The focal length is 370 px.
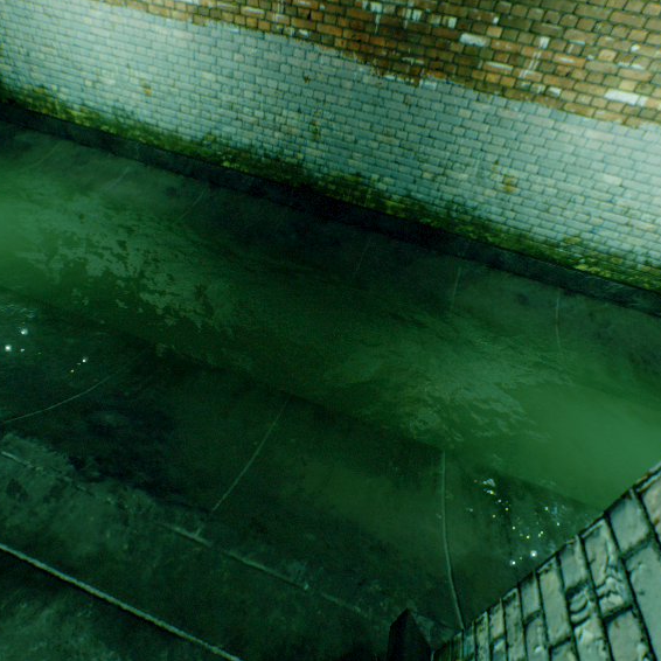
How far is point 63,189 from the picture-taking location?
507 cm

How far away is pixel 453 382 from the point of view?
12.2ft

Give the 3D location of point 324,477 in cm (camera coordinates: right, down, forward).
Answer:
(-4, 94, 241)

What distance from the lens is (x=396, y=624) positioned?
153 centimetres

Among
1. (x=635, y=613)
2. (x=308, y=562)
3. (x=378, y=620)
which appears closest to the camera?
(x=635, y=613)

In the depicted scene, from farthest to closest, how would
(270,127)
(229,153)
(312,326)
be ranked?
(229,153), (270,127), (312,326)

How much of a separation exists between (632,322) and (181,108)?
6.52m

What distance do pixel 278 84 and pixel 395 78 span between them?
4.76 feet

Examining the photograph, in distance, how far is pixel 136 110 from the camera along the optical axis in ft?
17.4

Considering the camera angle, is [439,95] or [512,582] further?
[439,95]

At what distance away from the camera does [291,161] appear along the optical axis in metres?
5.10

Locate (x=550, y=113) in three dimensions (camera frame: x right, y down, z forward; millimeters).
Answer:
(2368, -2336, 4046)

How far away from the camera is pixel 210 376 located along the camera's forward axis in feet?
9.73

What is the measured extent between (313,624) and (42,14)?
24.6 feet

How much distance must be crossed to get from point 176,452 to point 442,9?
4.76 meters

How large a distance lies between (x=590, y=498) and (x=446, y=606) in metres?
1.88

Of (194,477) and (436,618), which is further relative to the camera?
(194,477)

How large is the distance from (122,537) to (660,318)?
5961 millimetres

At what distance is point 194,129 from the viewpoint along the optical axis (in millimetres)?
5231

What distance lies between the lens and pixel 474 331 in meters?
4.28

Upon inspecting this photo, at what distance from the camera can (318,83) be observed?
4.49 meters

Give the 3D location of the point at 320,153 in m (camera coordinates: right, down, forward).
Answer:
(-0.13, -2.35, 4.94)
